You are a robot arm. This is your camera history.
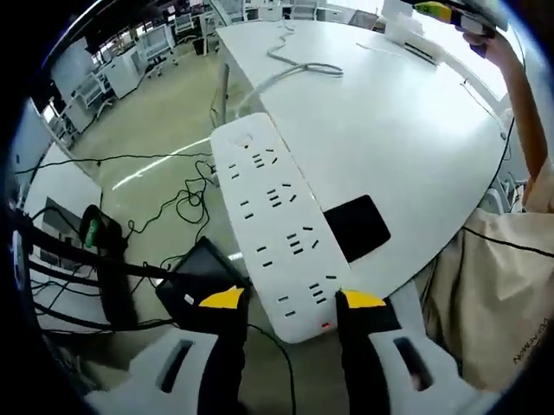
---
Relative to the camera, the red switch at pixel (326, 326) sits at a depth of 112mm.
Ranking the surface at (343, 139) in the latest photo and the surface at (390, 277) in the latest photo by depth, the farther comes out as the surface at (343, 139) in the latest photo.
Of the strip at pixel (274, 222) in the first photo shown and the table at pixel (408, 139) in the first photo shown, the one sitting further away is the table.
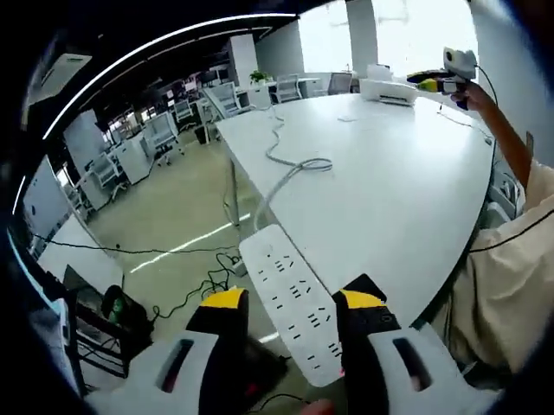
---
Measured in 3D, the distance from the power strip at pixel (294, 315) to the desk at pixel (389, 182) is 316mm.
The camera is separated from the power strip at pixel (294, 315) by 177mm.
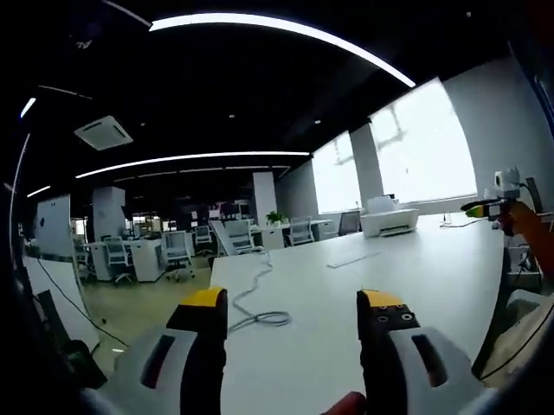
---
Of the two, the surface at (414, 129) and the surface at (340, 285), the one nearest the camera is the surface at (340, 285).
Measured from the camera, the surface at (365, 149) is 3252mm away.
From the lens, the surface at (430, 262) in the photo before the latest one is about 197mm away.
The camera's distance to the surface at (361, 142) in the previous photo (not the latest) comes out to 495mm.
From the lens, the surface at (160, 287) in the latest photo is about 2179mm away.
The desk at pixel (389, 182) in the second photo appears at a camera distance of 340mm.
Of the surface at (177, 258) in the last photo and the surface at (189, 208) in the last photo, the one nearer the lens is the surface at (177, 258) in the last photo.
